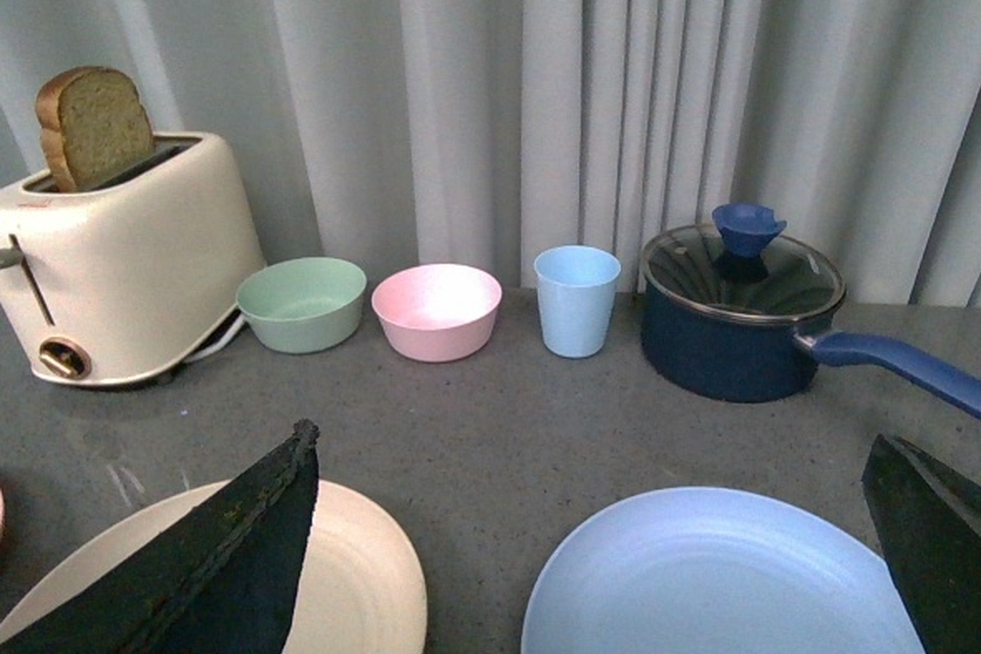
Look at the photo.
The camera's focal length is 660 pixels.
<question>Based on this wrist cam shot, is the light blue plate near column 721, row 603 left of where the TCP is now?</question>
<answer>No.</answer>
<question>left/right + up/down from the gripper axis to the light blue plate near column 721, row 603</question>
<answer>Right by 0.101 m / down by 0.270 m.</answer>
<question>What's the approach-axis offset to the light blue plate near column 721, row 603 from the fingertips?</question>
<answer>0.167 m.</answer>
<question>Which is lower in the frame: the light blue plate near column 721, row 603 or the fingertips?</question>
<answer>The light blue plate near column 721, row 603.</answer>
